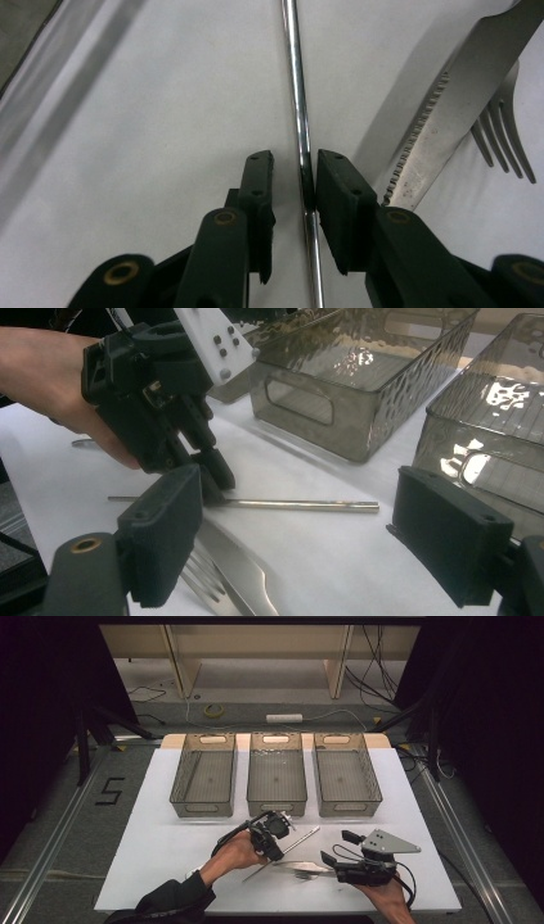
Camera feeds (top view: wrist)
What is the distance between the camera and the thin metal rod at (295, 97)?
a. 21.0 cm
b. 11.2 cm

b

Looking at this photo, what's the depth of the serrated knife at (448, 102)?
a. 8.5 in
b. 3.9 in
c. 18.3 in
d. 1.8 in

b

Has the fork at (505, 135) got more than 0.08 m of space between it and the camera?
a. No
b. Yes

b

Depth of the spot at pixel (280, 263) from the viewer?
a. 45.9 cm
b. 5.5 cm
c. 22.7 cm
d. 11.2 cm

d

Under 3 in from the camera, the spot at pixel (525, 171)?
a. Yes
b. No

b

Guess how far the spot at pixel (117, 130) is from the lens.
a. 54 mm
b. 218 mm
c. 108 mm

c

